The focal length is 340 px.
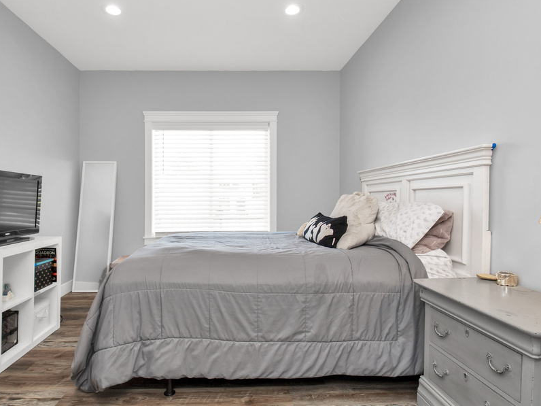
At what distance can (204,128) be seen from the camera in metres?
4.11

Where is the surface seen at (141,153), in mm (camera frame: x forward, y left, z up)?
(4027, 1585, 611)

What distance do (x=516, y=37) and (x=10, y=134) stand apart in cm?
346

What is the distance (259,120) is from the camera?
13.6 ft

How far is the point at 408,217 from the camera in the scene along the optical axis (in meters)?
2.17

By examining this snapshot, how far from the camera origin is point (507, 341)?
1248mm

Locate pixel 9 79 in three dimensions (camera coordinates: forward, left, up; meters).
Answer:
(2.62, 2.18, 1.03)

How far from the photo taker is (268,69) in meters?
4.09

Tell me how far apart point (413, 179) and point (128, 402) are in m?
2.29

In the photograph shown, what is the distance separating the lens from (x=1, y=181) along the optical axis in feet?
7.20

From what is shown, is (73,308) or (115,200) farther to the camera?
(115,200)

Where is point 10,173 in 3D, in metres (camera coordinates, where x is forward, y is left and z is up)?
(2.28, 1.87, 0.21)

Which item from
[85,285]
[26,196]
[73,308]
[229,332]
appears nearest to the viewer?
[229,332]

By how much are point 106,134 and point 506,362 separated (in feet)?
13.6

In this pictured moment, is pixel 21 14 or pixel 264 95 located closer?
pixel 21 14

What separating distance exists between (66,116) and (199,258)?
2.90 m

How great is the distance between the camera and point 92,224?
3817mm

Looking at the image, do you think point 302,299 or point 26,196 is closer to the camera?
point 302,299

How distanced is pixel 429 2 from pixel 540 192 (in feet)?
5.11

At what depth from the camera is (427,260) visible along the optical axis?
78.8 inches

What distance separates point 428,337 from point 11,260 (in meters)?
2.72

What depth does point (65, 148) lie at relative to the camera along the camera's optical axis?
359 cm

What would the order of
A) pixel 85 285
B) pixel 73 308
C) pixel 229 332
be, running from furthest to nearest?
pixel 85 285 → pixel 73 308 → pixel 229 332
